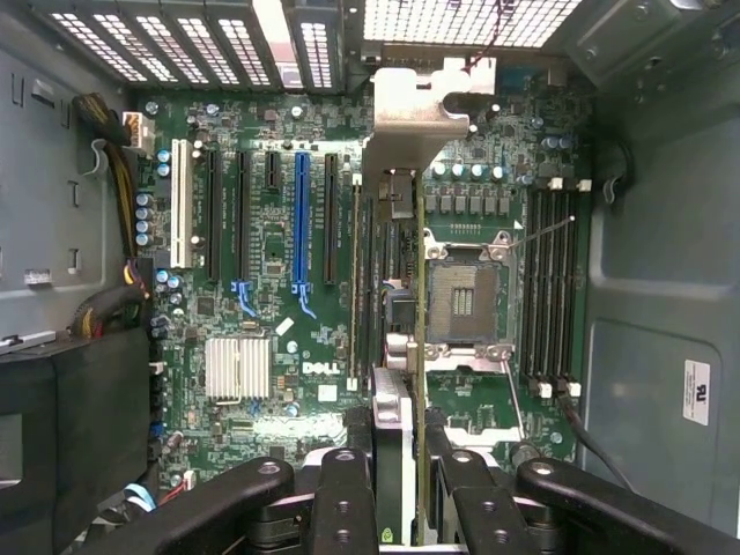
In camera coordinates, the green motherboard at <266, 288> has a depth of 32.2cm.
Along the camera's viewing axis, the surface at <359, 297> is 32.1cm out.
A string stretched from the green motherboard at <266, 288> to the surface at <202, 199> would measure 7.6cm.
